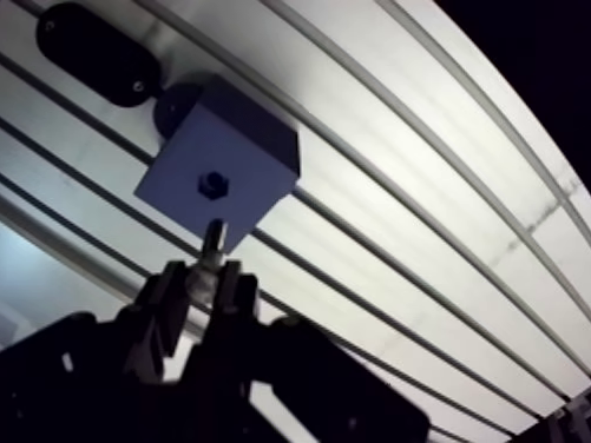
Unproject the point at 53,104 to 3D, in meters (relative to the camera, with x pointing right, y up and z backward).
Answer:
(-0.185, 0.092, -0.304)

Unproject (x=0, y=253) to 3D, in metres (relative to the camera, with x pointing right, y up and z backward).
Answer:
(-0.280, -0.029, -0.363)

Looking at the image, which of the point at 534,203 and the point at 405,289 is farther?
the point at 405,289

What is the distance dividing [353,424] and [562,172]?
33.9 centimetres

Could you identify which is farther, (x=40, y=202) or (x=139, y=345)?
(x=40, y=202)

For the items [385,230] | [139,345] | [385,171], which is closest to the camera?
[139,345]

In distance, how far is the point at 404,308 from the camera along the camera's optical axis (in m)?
0.414

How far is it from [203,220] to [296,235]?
0.354 feet

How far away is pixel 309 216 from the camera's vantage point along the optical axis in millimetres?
360

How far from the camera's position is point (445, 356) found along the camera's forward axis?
0.465 metres

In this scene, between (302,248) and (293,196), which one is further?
(302,248)

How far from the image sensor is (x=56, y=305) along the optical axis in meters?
0.395

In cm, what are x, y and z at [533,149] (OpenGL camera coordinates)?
(19.4, 6.0, -32.8)

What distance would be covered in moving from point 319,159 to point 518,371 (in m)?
0.369

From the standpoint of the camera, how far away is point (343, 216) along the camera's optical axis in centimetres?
36.0

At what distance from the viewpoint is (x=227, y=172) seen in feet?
0.858

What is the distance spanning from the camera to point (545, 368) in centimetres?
47.8

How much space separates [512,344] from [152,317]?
442mm

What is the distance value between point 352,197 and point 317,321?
0.135m

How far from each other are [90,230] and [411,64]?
0.293 meters

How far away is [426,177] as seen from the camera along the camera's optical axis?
0.343 meters

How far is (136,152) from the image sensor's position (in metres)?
0.332

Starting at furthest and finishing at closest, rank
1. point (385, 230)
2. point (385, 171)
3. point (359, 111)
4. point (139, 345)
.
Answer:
1. point (385, 230)
2. point (385, 171)
3. point (359, 111)
4. point (139, 345)
